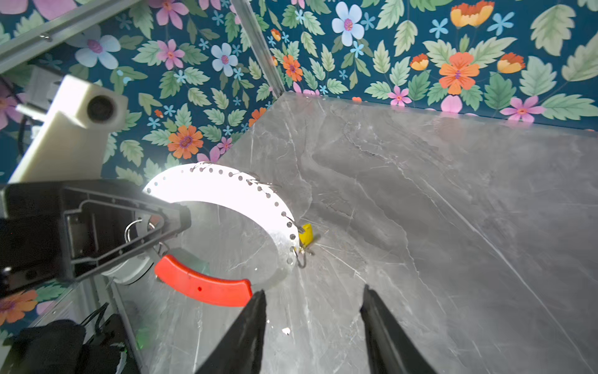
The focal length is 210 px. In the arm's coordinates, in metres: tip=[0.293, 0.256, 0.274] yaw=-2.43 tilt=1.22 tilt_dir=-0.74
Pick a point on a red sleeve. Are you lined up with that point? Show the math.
Red sleeve: at (204, 285)
Where the gripper would land if lowered straight down: (374, 353)
Error right in the image ≈ -0.095 m
Error up in the image ≈ 0.025 m
Image right, in the arm's axes = (cos(yaw), sin(yaw)) = (cos(-2.43), sin(-2.43)) = (-0.757, -0.653)
Image up, in the arm's axes = (-sin(yaw), cos(yaw)) = (0.653, -0.757)
Move = error right × image right + error up × image up = -0.095 × (-0.757, -0.653) + 0.025 × (0.653, -0.757) = (0.088, 0.043) m
Target = tip + move = (0.293, 0.256) + (0.088, 0.043) = (0.381, 0.299) m
Distance to move = √(0.088² + 0.043²) = 0.098 m
Lined up (within 0.02 m)? 0.098 ≥ 0.02, so no
